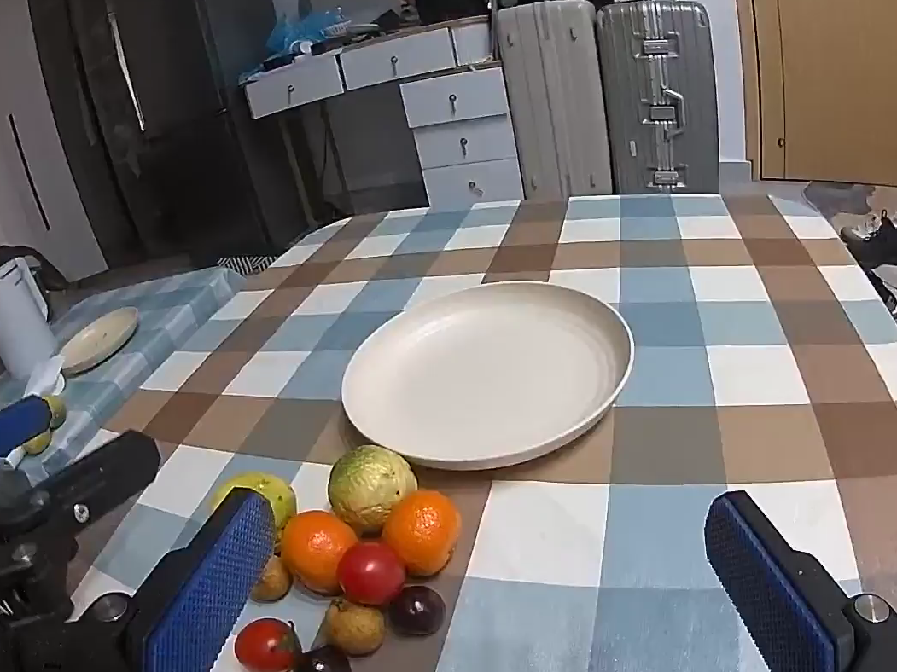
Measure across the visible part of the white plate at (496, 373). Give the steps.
Physical span ≈ 20.7 cm
Opposite edges: (350, 420), (630, 333)
Span in the image = sqrt((630 - 350)^2 + (420 - 333)^2) = 293 px
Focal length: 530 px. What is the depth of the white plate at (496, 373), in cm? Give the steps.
Depth = focal length * physical span / span in the image = 530 * 20.7 / 293 = 37.4 cm
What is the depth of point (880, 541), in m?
0.211
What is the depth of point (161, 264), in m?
2.401
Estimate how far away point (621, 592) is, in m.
0.232
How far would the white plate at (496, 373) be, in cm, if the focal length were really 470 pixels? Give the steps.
Depth = focal length * physical span / span in the image = 470 * 20.7 / 293 = 33.2 cm
